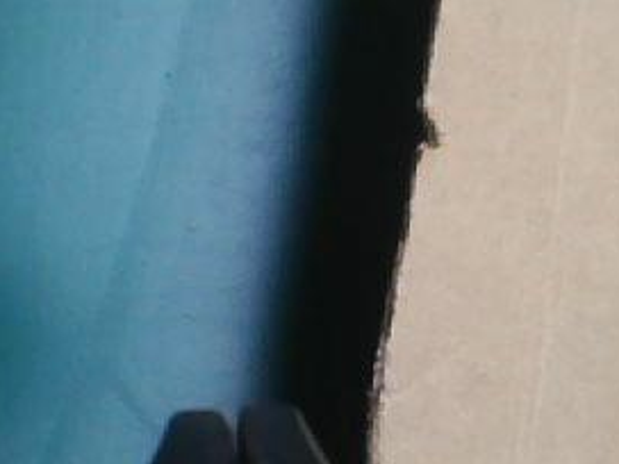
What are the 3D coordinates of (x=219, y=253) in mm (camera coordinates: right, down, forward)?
(-19, 5, 237)

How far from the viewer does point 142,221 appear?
0.758 ft

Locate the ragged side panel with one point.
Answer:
[542, 228]

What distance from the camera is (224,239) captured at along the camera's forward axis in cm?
23.7

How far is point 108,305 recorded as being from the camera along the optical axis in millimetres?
230

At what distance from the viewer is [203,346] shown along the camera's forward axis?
0.237 meters

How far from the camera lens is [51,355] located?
22.7 cm

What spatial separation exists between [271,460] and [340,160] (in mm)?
147

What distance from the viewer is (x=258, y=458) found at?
103 mm

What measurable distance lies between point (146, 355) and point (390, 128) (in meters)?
0.072

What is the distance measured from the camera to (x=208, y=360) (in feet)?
0.780

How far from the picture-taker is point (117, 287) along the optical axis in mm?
230

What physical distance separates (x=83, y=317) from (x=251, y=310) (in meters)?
0.036

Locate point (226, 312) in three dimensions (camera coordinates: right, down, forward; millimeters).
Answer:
(-18, 17, 238)

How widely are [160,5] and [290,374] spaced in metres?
0.083
